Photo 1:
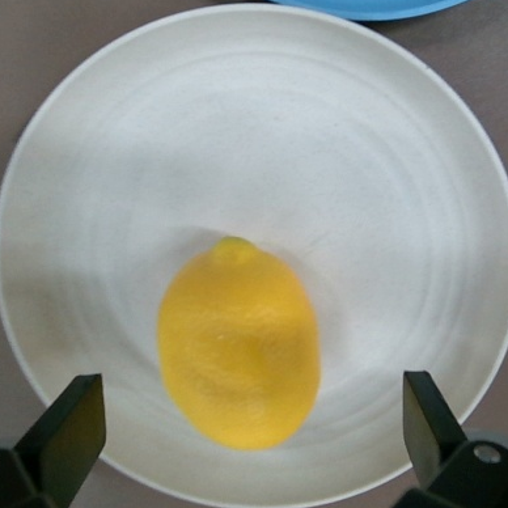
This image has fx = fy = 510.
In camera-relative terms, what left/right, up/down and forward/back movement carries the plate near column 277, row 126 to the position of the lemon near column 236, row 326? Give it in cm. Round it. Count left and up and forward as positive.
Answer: (1, -8, -4)
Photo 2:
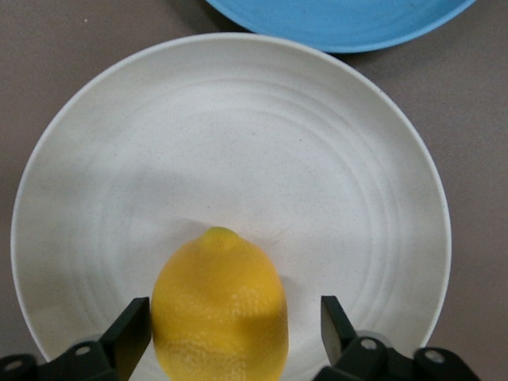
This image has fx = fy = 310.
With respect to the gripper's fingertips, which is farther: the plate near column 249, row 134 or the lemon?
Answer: plate
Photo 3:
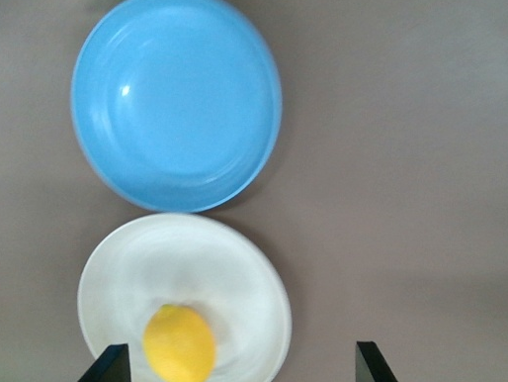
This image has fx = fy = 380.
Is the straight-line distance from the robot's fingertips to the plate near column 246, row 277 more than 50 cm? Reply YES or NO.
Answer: NO
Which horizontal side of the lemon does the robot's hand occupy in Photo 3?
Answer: right
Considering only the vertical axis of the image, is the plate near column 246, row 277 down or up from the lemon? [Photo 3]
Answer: up
